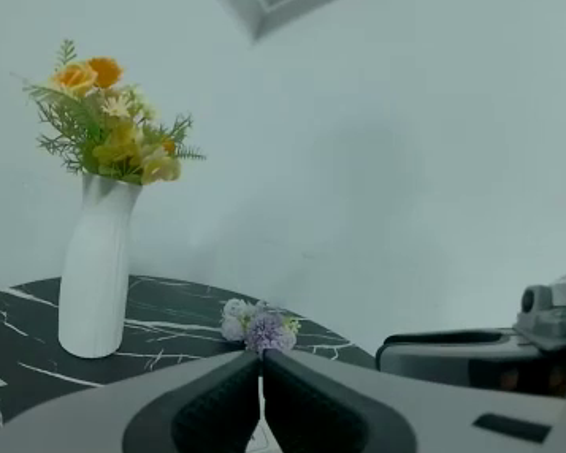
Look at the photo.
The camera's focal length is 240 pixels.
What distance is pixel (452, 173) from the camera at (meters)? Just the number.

0.554

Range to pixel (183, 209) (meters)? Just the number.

0.703

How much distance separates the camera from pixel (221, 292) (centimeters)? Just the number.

65.7

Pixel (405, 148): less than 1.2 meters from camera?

yep

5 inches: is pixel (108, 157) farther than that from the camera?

yep

